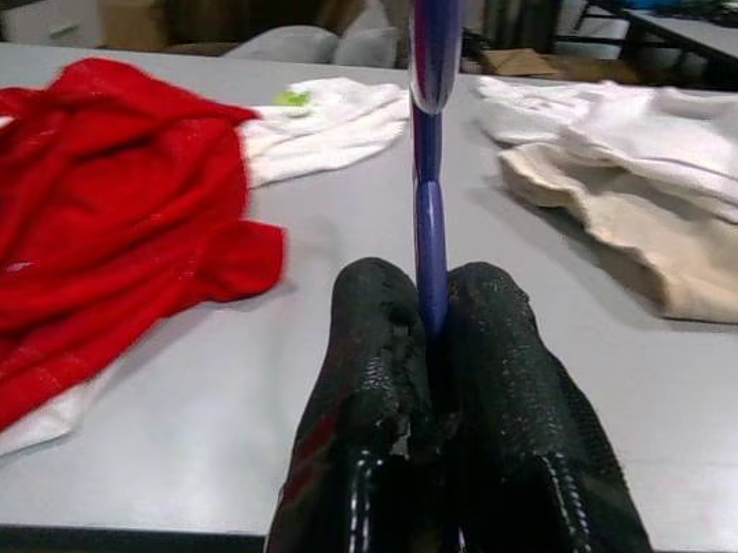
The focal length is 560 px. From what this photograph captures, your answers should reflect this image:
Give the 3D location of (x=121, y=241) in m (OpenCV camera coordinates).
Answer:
(-0.137, -0.020, 0.319)

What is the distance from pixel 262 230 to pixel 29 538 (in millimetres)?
183

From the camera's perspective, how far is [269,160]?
47.4cm

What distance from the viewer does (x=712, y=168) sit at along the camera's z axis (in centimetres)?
38.1

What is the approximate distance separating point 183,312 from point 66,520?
0.126 meters

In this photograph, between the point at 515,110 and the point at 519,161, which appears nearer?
the point at 519,161

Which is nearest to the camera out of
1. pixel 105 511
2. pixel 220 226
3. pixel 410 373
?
pixel 410 373

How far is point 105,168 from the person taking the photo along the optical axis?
35.6cm

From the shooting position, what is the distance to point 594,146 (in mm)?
420

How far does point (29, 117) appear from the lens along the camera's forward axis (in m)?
0.371

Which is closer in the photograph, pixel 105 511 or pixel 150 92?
pixel 105 511

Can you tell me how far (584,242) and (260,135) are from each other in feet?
0.928

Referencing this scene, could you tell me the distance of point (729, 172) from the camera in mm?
378

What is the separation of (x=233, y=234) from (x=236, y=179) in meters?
0.076

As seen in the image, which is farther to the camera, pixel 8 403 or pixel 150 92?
pixel 150 92

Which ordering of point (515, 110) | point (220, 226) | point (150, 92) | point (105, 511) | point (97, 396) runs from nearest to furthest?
point (105, 511) < point (97, 396) < point (220, 226) < point (150, 92) < point (515, 110)

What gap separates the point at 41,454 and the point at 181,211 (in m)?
0.152

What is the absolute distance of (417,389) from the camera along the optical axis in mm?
65

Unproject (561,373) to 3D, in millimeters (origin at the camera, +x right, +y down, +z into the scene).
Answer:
(23, 12, 68)

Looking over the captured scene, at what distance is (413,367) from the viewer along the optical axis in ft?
0.221

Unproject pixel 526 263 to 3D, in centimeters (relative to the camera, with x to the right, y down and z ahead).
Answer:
(10.7, -0.9, 37.8)

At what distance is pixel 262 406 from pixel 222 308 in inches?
3.14

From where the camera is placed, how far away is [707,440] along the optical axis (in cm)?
25.9
